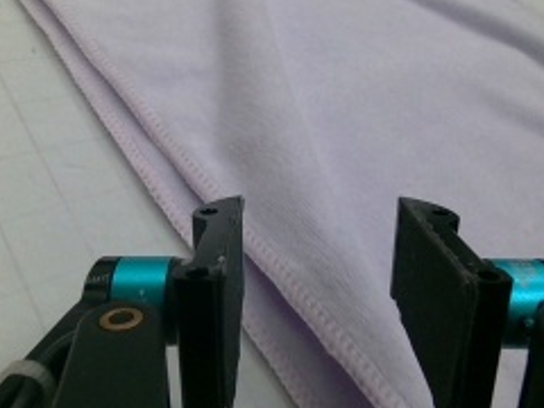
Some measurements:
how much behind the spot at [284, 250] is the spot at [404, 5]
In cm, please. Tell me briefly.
16.8 centimeters farther.

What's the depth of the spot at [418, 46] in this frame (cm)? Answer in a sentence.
That's 29.8 centimeters.

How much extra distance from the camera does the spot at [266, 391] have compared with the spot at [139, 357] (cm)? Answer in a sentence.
Depth difference is 7.4 centimeters.

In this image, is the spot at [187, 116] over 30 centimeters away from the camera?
Nope.

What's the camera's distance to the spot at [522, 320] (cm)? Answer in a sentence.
It's 7.6 centimeters away.

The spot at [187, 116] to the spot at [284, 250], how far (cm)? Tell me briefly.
~7.0 centimeters

